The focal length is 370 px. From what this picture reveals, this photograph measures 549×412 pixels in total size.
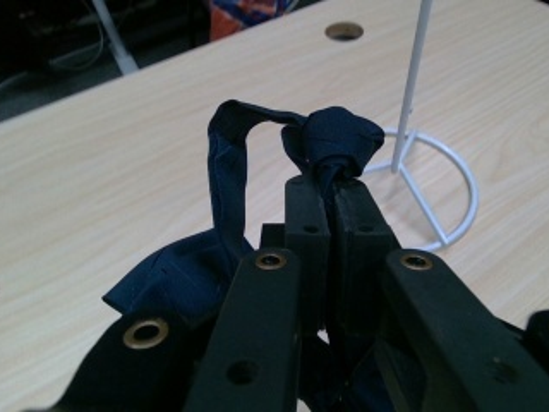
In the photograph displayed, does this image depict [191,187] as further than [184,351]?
Yes

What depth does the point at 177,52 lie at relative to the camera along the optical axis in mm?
1691

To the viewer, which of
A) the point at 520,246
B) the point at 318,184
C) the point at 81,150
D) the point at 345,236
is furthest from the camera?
the point at 81,150

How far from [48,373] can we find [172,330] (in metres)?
0.25

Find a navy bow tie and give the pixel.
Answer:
(311,151)

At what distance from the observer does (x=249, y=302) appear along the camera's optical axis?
6.5 cm

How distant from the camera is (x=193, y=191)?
0.34 metres

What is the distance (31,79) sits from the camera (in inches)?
67.54

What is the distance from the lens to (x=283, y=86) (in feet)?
1.36

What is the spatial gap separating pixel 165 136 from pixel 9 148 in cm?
16.2

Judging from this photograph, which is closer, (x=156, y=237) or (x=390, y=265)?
(x=390, y=265)

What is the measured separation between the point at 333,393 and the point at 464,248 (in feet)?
0.73

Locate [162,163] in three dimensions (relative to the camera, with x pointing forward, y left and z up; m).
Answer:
(0.361, 0.106, 0.040)

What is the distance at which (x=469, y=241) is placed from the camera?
0.916ft

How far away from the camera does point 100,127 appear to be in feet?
1.32

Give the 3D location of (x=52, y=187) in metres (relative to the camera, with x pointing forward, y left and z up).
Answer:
(0.357, 0.206, 0.017)

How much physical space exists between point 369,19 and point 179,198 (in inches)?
13.91

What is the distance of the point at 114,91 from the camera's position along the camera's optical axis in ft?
1.44
